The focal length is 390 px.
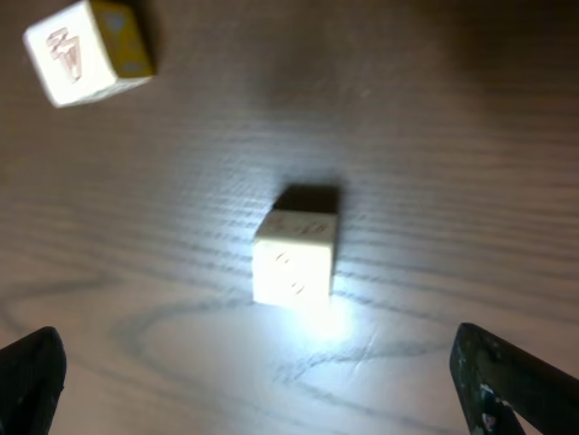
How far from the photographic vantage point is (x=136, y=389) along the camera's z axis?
236mm

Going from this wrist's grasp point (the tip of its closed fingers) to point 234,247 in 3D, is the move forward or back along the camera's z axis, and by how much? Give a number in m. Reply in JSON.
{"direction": "forward", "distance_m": 0.092}

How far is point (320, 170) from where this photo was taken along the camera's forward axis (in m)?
0.166

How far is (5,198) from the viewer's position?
200 millimetres

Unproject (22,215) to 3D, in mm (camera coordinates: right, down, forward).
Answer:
(-148, -1, 202)

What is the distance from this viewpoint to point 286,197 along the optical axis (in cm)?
17.3

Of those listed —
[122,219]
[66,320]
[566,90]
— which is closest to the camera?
[566,90]

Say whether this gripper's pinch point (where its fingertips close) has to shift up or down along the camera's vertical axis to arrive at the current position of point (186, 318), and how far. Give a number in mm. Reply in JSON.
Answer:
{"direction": "down", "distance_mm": 20}

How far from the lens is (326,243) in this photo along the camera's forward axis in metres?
0.146

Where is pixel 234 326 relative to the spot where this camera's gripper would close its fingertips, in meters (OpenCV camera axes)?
(-0.019, 0.023, 0.110)

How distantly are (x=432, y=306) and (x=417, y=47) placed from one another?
10.7 centimetres

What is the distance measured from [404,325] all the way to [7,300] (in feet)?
0.768

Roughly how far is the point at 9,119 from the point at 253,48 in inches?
5.17

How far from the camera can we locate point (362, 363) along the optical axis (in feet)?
0.650

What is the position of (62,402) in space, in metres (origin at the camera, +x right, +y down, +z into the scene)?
(-0.158, 0.129, 0.256)

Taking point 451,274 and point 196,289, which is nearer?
point 451,274

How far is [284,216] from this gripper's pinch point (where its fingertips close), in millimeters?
80

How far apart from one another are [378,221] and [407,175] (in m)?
0.022

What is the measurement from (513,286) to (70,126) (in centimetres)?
21.0

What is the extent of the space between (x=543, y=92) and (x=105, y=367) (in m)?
0.261

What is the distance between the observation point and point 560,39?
0.137m

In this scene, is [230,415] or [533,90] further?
[230,415]

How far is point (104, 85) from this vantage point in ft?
0.448

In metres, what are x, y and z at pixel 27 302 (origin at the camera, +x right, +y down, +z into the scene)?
(-0.163, 0.053, 0.227)

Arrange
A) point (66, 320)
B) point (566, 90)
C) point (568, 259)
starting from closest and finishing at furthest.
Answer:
point (566, 90)
point (568, 259)
point (66, 320)

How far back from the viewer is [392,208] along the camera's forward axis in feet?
0.547

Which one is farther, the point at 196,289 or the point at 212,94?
the point at 196,289
